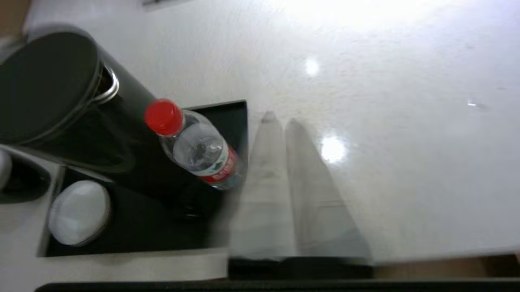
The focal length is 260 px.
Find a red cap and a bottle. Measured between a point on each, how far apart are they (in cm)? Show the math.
Red cap: at (163, 114), depth ≈ 24.2 cm
Bottle: at (196, 147), depth ≈ 28.9 cm
Gap in the image plane ≈ 3.6 cm
Depth gap = 28.9 − 24.2 = 4.7 cm
Total distance = √(gap in the image plane² + depth gap²) = √(3.6² + 4.7²) = 5.9 cm
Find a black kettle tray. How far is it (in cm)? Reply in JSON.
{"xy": [152, 225], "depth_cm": 42.4}
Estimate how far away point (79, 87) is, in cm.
22.6
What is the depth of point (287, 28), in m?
0.520
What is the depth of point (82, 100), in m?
0.227
